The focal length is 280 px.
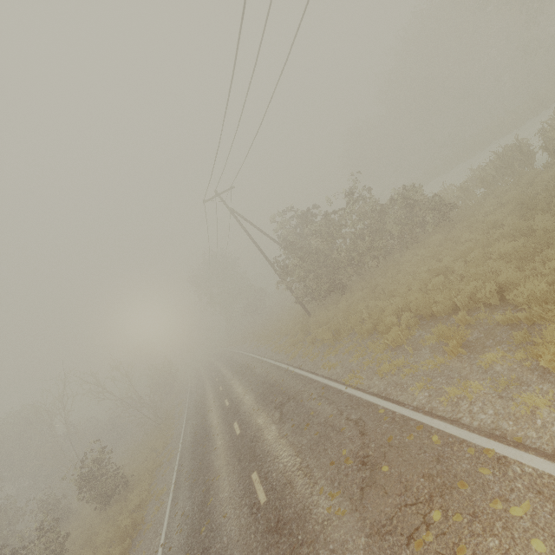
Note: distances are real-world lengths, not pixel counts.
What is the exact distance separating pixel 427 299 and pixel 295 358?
27.3 feet

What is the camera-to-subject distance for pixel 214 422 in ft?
50.1

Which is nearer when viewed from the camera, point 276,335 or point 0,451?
point 276,335

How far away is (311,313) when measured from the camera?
20.6 m

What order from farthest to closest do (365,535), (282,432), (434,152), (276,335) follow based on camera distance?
(434,152)
(276,335)
(282,432)
(365,535)

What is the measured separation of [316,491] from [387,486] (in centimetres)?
172

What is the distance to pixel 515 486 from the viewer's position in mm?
3664

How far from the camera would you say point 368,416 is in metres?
6.84

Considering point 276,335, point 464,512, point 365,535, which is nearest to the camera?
point 464,512

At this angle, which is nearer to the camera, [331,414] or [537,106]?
[331,414]

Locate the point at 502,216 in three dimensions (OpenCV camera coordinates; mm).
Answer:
(8984, -2441, 11078)

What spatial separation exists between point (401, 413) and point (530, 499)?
280 cm

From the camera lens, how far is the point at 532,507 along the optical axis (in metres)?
3.36

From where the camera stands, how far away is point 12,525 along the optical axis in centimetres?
1912

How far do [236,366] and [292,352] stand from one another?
10.5m

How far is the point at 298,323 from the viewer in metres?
21.6

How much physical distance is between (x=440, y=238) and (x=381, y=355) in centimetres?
814

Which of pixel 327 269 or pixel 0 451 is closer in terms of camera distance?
pixel 327 269

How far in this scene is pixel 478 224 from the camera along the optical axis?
11.9 meters
